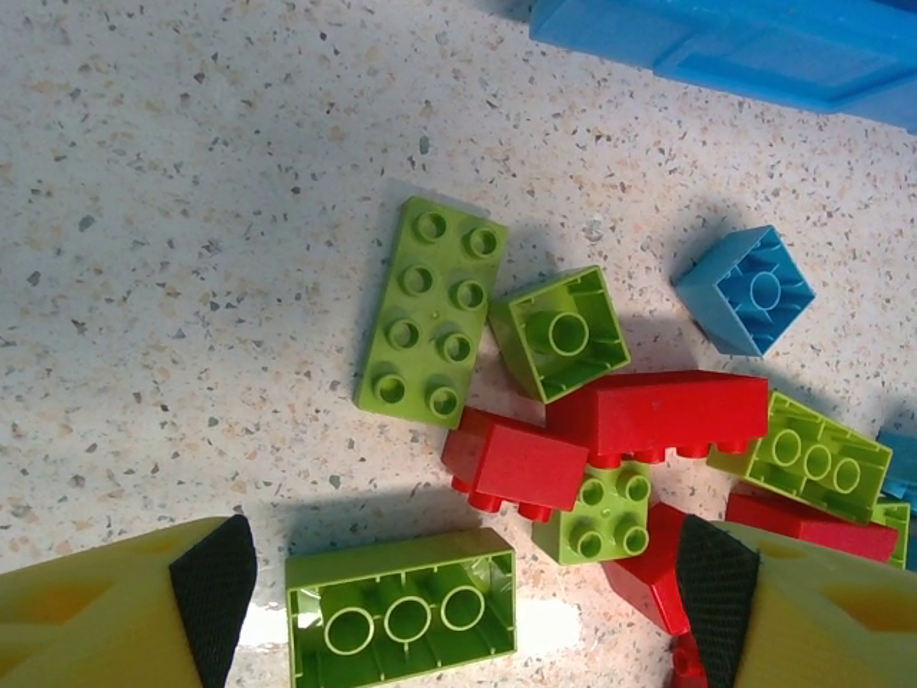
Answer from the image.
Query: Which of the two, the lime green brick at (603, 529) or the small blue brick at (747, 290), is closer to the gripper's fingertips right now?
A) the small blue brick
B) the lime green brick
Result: B)
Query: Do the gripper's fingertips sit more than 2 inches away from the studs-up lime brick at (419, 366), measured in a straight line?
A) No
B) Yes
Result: B)
